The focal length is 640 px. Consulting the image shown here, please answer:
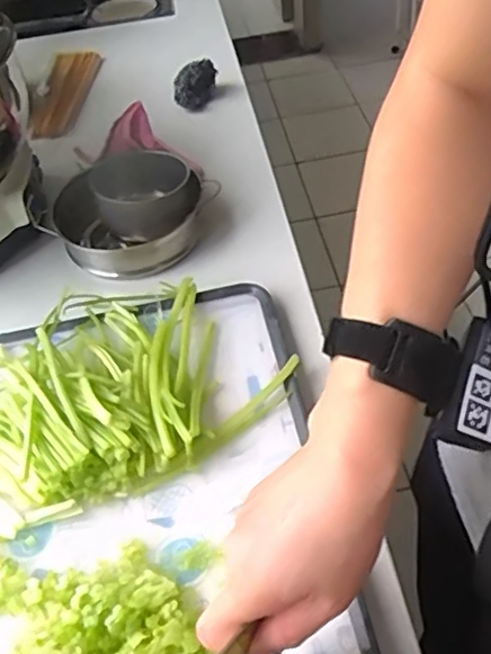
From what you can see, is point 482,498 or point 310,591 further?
point 482,498

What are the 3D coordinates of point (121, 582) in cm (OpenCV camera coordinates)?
(-8.5, 17.2, 45.9)

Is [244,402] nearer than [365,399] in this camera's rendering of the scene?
No

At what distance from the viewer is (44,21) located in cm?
113.7

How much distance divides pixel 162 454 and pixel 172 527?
0.176ft

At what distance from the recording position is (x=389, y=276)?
337 millimetres

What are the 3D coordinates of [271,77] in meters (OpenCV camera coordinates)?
(0.112, -1.055, 2.578)

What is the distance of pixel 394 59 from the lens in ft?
8.20

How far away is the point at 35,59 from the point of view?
1.04 meters

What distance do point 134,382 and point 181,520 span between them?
12.1cm

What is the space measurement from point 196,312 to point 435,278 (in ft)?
1.06

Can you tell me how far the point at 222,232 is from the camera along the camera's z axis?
74.3 centimetres

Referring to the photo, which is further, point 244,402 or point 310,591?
point 244,402

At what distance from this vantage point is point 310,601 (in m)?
0.34

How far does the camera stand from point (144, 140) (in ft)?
2.39

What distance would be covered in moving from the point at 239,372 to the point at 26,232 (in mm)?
313

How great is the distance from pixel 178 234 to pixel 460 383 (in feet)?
1.29

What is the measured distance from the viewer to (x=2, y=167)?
0.66 m

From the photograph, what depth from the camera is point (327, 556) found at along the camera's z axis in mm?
336

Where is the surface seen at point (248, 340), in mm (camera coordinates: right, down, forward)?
(3, 10, 600)

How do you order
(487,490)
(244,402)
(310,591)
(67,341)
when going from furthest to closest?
1. (67,341)
2. (244,402)
3. (487,490)
4. (310,591)

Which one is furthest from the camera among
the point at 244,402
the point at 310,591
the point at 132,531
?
the point at 244,402

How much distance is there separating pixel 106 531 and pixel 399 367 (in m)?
0.27
